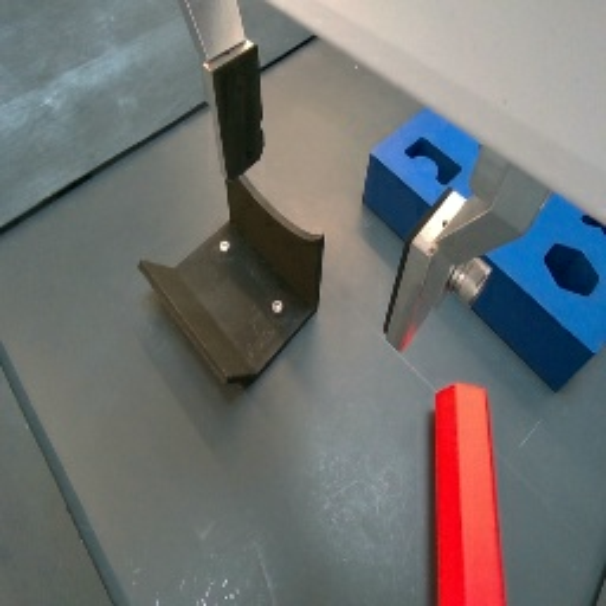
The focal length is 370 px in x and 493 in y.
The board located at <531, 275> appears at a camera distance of 0.302 meters.
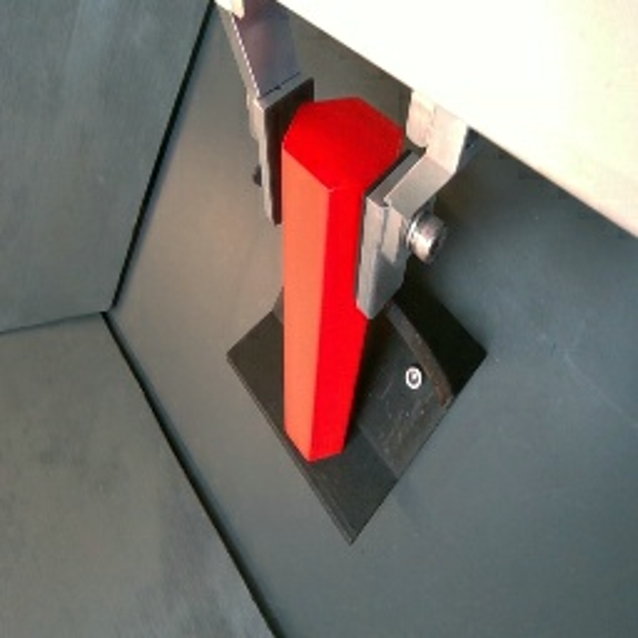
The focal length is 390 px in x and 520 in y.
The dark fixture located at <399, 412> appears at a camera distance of 0.230 meters.
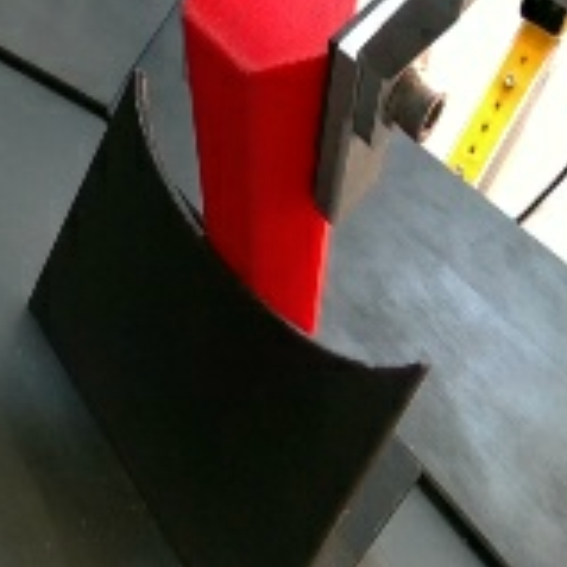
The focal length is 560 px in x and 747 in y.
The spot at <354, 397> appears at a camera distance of 0.142 meters.
